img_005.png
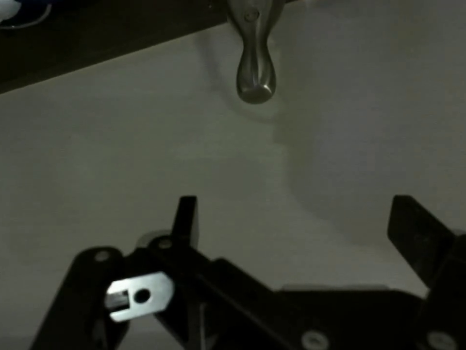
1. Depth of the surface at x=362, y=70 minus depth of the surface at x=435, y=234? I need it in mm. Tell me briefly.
Approximately 226 mm.
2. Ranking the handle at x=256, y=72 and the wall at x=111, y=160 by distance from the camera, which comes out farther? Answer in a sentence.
That would be the wall.
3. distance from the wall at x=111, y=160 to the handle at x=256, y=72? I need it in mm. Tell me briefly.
Close to 260 mm.
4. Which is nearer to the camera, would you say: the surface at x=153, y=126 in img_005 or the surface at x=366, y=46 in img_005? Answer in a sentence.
That's the surface at x=366, y=46 in img_005.
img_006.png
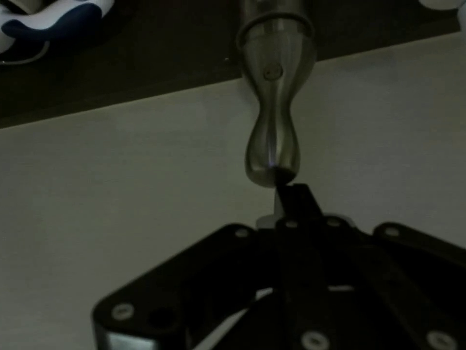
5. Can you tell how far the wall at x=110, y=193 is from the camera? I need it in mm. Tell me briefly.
Roughly 364 mm from the viewpoint.
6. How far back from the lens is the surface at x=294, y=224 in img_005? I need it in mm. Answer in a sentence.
The depth is 359 mm.
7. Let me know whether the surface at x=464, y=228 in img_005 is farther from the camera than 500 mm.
no
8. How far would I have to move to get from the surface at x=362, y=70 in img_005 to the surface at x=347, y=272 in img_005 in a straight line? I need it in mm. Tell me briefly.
Best guess: 197 mm.
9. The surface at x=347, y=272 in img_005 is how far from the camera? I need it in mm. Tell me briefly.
Depth: 340 mm.
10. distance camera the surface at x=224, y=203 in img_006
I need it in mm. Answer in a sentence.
The depth is 326 mm.
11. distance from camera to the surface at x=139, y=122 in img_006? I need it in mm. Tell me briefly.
Close to 374 mm.
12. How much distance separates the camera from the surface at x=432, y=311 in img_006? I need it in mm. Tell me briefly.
Depth: 77 mm.
